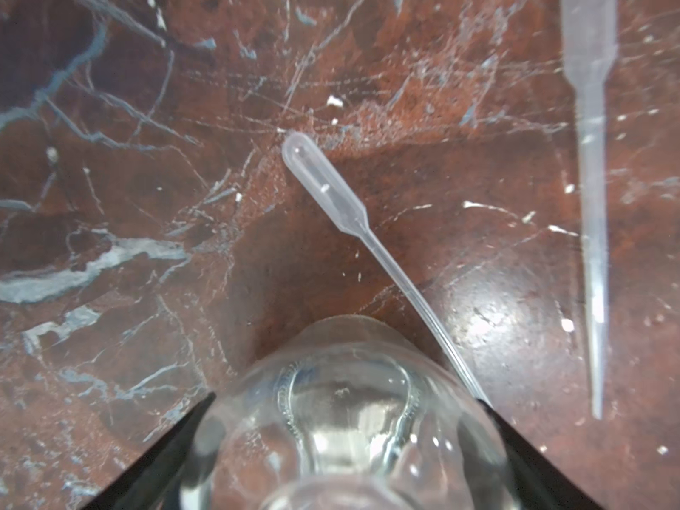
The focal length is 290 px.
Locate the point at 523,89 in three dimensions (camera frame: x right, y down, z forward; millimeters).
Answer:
(57, -48, 89)

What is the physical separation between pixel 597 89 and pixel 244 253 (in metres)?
0.125

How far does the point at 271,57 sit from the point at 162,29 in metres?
0.036

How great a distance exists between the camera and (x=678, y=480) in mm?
112

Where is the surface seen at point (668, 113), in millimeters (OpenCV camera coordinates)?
(101, -41, 88)

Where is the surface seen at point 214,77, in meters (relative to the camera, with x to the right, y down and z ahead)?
(-0.041, -0.054, 0.094)

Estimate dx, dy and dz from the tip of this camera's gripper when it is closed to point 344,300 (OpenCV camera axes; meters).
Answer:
(0.002, -0.035, 0.011)

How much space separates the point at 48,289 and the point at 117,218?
4.2 centimetres

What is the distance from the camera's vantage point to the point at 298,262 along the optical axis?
0.104 m

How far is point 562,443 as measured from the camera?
0.367 ft

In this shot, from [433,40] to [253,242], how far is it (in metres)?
0.085

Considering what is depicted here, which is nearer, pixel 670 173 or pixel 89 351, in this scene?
pixel 670 173

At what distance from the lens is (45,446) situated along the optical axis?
127 mm

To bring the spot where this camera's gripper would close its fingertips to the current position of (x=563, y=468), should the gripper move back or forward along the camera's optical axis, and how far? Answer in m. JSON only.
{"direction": "forward", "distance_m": 0.019}

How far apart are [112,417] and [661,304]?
0.216 metres

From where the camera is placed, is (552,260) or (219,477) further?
(552,260)

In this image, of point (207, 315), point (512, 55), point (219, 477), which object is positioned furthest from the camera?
point (207, 315)

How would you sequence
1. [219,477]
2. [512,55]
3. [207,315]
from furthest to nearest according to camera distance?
[207,315] → [512,55] → [219,477]

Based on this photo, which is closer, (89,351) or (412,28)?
(412,28)

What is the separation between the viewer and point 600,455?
11.2cm

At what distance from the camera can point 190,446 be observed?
0.077 metres

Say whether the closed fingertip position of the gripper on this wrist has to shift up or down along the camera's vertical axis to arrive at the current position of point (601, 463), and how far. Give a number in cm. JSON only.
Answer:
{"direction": "down", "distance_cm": 2.6}

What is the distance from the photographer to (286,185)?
0.099 metres

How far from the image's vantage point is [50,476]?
0.131 m

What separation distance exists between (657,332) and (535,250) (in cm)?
5.3

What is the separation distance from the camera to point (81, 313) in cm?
11.3

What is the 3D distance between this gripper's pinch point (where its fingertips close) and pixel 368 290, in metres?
0.041
